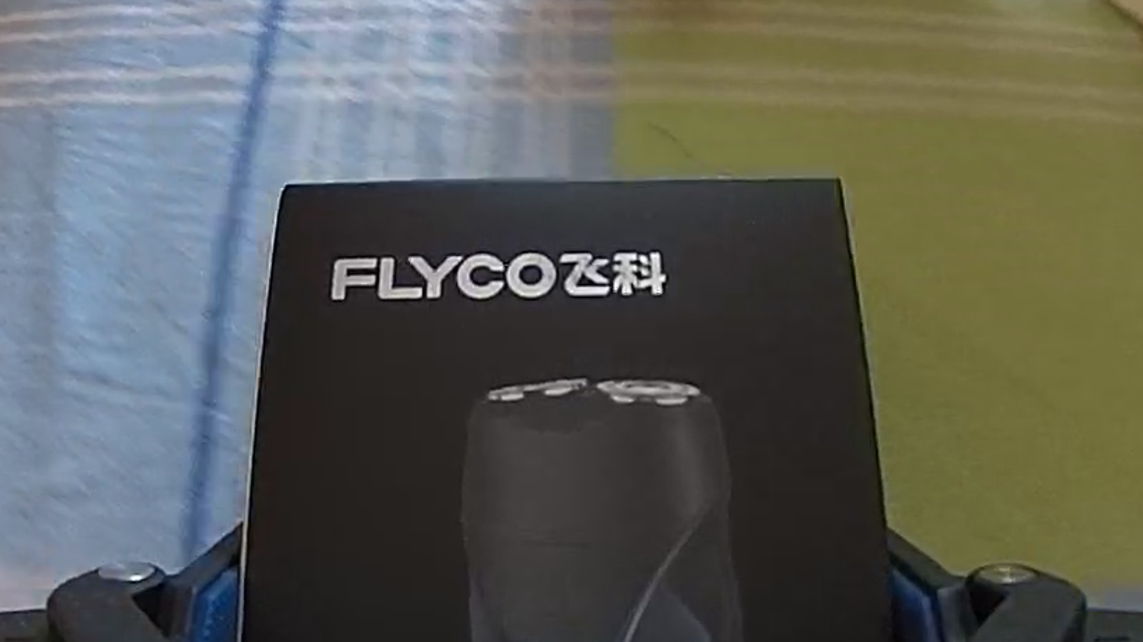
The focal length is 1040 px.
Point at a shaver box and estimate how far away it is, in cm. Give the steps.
Position in the image: (562, 545)
Opposite edges: (248, 501), (879, 495)
Size in the image = sqrt((879 - 248)^2 + (501 - 495)^2) = 631 px
True size: about 7.6 cm
Distance from the camera = focal length * true size / size in the image = 1040 * 7.6 / 631 = 12.5 cm
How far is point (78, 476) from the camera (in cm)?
16.8
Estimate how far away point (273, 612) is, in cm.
11.4
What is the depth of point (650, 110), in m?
0.201
